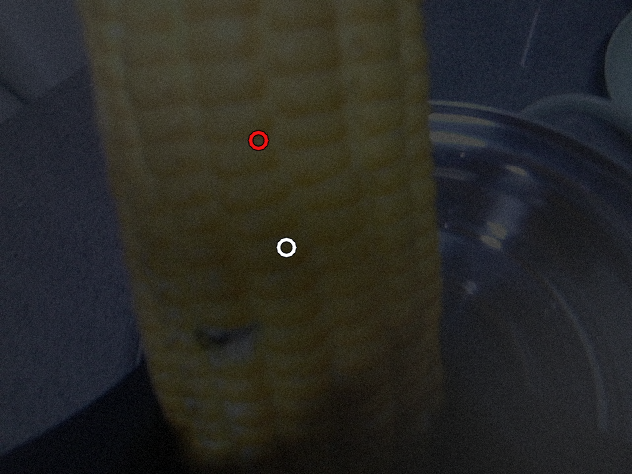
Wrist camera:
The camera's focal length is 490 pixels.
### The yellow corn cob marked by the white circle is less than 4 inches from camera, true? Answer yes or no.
yes

